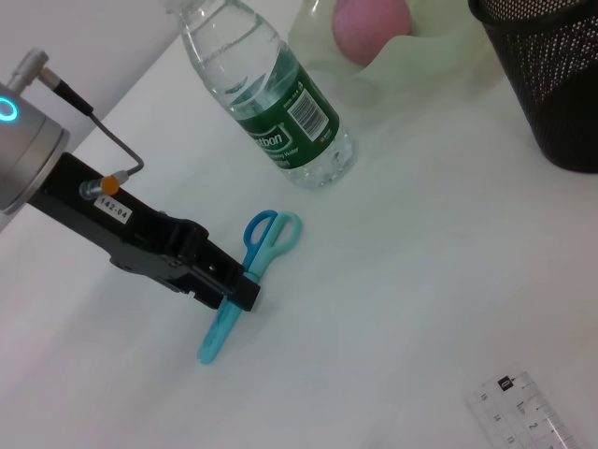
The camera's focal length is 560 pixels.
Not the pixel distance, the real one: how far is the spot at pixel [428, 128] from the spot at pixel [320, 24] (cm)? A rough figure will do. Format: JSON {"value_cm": 16}
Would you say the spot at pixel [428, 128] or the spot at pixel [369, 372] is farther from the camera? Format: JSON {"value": "spot at pixel [428, 128]"}
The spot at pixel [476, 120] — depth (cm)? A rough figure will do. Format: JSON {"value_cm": 37}
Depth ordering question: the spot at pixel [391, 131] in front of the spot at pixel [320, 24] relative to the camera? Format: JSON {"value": true}
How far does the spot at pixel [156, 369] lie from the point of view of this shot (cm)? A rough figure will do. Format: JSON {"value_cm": 41}
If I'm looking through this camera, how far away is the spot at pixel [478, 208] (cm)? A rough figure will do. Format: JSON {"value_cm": 33}
